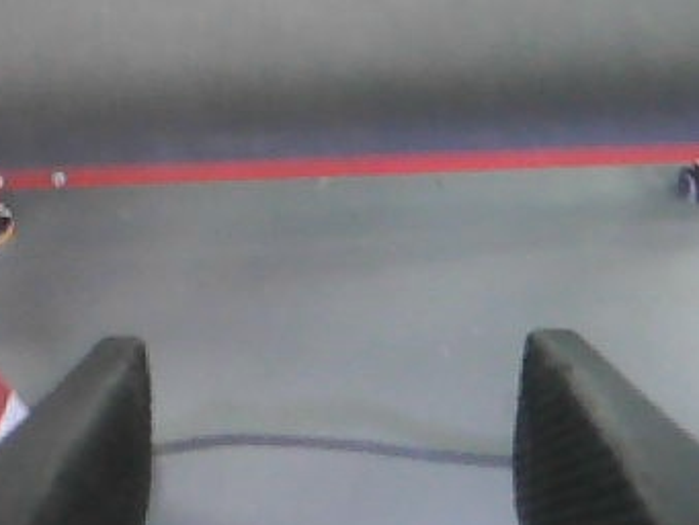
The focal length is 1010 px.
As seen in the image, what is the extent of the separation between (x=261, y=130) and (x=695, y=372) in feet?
3.24

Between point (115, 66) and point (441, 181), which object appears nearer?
point (115, 66)

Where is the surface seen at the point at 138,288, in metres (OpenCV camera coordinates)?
(-0.308, 0.036, 1.484)

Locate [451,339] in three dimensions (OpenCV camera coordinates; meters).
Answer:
(0.141, 0.105, 1.426)

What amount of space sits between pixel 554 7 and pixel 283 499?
2.694ft

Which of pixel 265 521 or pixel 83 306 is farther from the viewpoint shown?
pixel 83 306

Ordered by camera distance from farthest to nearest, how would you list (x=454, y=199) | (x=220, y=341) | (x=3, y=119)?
(x=454, y=199) > (x=220, y=341) > (x=3, y=119)

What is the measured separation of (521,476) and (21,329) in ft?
4.58

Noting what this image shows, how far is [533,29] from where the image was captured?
0.58m

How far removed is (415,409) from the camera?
1355 millimetres

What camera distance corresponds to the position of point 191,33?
1.894ft

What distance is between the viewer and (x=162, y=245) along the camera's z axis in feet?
5.04

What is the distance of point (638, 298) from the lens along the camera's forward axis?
146.6 centimetres

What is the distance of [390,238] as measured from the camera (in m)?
1.54

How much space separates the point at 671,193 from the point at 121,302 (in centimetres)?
85.5

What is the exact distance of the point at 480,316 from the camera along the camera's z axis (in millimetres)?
1448

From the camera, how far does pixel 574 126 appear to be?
585 mm

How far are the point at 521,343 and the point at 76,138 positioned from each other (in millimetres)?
955

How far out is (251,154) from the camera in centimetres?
57.0

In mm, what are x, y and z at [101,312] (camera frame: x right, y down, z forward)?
(-354, 70, 1458)

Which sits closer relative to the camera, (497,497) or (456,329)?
(497,497)

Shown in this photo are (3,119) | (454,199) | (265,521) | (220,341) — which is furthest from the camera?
(454,199)

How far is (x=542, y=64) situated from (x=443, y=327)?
88.4 cm
